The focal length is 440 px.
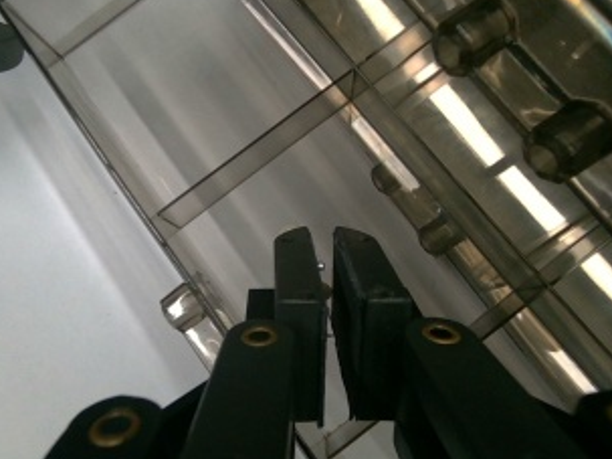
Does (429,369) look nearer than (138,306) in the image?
Yes

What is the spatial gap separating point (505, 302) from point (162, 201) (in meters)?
0.124

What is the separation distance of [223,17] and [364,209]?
10.0 cm

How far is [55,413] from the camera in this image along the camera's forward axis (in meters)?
0.145

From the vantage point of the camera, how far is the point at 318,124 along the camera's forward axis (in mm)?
170

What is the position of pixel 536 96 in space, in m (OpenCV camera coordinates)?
(0.040, -0.023, 0.077)

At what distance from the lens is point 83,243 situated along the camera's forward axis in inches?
6.25

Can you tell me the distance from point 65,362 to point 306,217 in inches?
3.92

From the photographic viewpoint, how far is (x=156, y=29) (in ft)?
0.592

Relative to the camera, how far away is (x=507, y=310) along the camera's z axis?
0.474 ft

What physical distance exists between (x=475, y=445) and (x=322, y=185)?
12.3cm

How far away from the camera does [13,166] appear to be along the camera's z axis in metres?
0.165

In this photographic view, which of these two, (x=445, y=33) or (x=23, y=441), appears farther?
(x=23, y=441)

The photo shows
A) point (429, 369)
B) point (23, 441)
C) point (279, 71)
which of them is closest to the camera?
point (429, 369)

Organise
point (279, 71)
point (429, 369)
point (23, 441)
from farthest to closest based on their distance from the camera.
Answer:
point (279, 71) > point (23, 441) > point (429, 369)

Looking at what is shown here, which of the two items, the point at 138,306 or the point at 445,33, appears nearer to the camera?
the point at 445,33

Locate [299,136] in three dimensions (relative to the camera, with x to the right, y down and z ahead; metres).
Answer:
(-0.003, -0.036, 0.169)

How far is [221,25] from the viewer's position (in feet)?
0.594

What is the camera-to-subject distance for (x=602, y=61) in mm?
69

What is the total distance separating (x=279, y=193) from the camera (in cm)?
16.4

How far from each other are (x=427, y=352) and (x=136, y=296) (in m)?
0.119

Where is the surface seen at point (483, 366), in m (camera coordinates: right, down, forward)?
(0.025, 0.019, 0.062)

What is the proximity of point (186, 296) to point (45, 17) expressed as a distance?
15.5 cm
